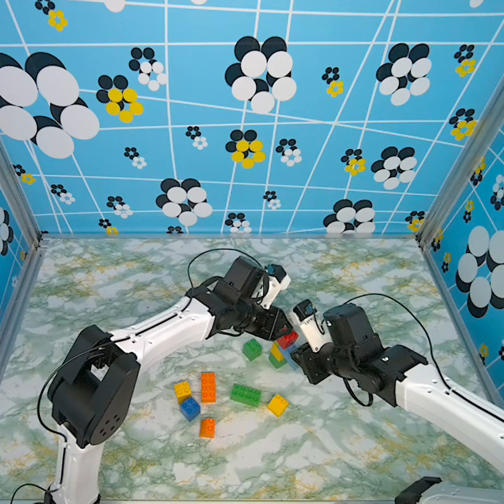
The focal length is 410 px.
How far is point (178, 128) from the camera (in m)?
1.016
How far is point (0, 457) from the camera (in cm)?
83.8
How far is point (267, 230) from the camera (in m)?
1.264
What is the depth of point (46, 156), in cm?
105.9
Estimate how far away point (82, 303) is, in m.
1.072
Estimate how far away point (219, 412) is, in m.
0.895
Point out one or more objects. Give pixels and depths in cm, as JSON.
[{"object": "small orange lego brick", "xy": [208, 427], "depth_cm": 84.9}, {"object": "green square lego brick", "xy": [252, 349], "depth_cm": 95.4}, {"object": "blue lego brick", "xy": [191, 408], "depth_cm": 86.2}, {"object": "yellow lego brick", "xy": [277, 406], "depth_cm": 88.5}, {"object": "yellow lego brick", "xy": [182, 391], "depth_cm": 88.8}, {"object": "orange long lego brick", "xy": [208, 382], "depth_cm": 92.3}]
